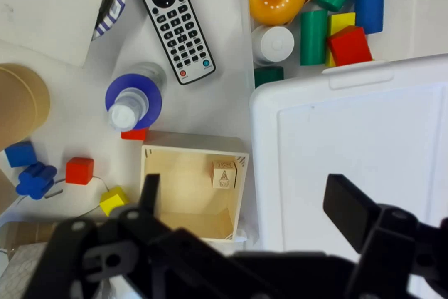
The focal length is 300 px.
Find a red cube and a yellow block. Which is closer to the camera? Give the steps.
Red cube: pixel (80, 170), depth ≈ 40.5 cm
Yellow block: pixel (340, 23), depth ≈ 35.4 cm
Compare the depths: 35.4 < 40.5
Closer to the camera: yellow block
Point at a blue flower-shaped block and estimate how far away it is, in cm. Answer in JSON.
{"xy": [37, 180], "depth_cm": 39.6}
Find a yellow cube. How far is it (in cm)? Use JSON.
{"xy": [113, 200], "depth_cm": 42.4}
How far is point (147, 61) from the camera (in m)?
0.39
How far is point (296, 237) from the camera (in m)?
0.36
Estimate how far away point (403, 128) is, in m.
0.31
